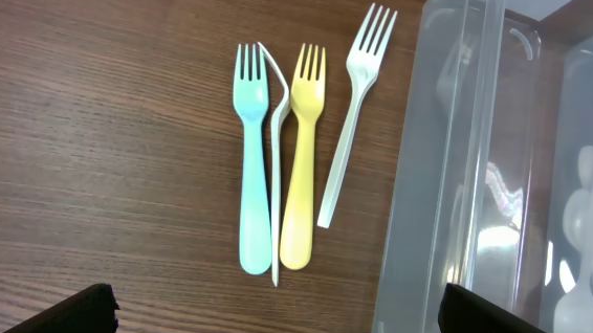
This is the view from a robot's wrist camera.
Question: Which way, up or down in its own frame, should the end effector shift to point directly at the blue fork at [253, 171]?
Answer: down

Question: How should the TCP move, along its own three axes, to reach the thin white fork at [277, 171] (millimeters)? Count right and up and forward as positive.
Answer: -1, -27, 148

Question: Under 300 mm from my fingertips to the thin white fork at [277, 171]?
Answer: Yes.

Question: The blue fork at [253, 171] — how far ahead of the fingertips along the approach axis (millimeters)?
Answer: 142

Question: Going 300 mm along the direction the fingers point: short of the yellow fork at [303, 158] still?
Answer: No.

